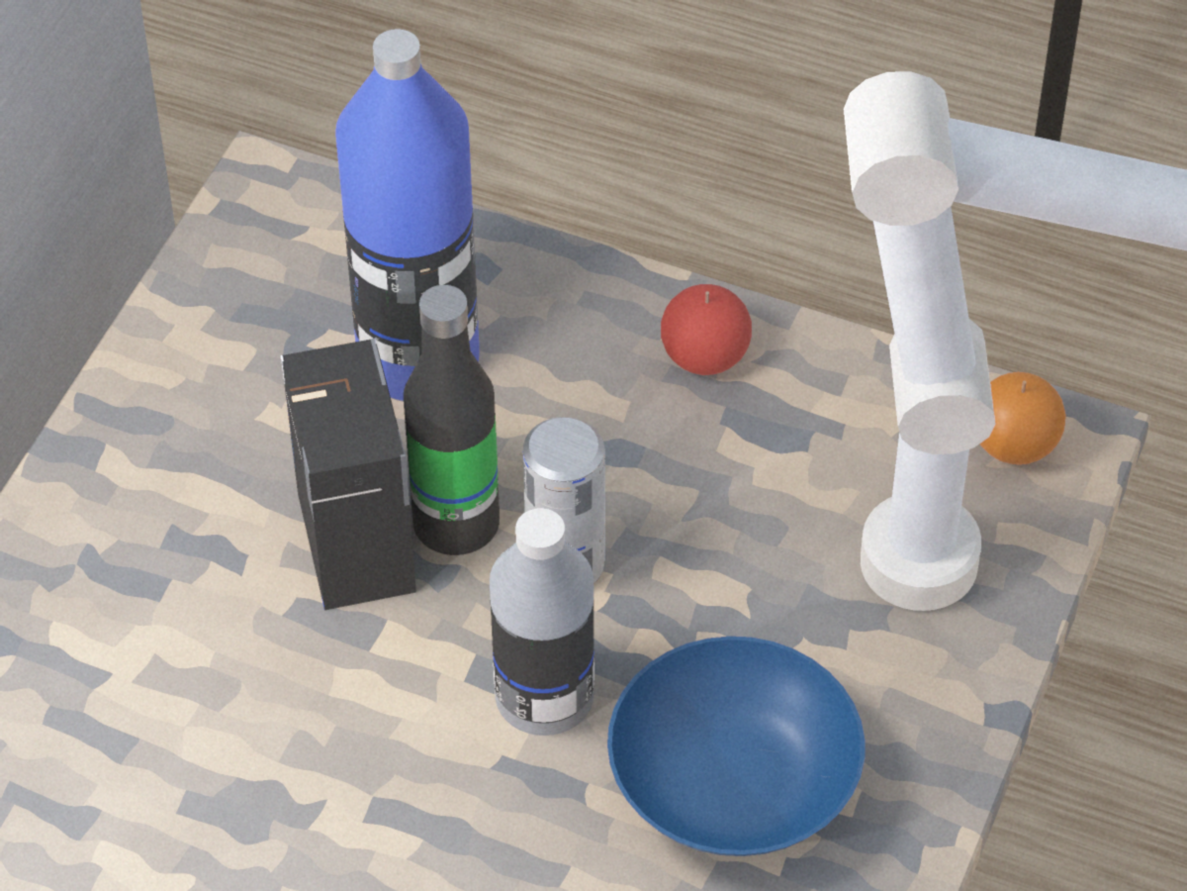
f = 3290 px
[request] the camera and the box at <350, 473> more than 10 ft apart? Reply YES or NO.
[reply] NO.
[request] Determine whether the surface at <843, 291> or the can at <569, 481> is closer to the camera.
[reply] The can at <569, 481> is closer.
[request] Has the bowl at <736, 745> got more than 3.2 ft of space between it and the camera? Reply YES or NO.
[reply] YES.
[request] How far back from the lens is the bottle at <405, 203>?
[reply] Close to 7.1 ft.
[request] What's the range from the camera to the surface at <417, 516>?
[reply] Close to 7.3 ft.
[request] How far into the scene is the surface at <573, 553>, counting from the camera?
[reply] Looks like 6.8 ft.
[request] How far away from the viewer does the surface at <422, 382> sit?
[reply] I'd estimate 7.0 ft.
